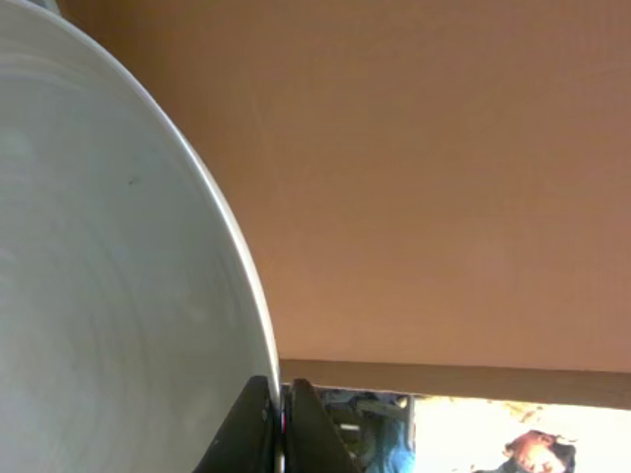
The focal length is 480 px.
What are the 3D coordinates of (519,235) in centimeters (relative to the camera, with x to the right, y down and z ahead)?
(18.3, -0.2, 45.0)

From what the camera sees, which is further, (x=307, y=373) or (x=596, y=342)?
(x=307, y=373)

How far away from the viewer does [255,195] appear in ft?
1.649

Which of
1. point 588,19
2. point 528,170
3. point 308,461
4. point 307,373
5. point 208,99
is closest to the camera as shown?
point 308,461

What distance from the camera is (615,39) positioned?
0.363m

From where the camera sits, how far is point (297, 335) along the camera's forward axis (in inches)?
22.87

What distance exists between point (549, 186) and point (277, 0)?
0.280 metres

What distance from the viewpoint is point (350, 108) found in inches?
17.11

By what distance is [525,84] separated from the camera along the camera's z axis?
389 mm

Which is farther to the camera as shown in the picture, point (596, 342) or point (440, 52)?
point (596, 342)

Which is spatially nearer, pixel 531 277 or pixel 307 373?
pixel 531 277

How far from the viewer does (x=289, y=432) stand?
7.1 cm

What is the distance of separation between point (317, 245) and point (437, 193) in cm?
13.5

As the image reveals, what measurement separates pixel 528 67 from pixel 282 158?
8.85 inches

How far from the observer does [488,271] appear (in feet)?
1.557

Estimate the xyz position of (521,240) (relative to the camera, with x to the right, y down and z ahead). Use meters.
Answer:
(0.185, 0.004, 0.452)

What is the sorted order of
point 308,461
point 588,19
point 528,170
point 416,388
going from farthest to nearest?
point 416,388, point 528,170, point 588,19, point 308,461

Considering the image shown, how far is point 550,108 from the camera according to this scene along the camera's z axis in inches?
15.51

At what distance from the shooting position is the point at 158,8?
1.420 ft

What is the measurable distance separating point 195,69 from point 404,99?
0.660 feet

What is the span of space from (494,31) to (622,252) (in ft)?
0.725

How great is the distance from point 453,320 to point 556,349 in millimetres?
100

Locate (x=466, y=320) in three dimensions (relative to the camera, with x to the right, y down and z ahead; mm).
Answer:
(153, 86, 507)
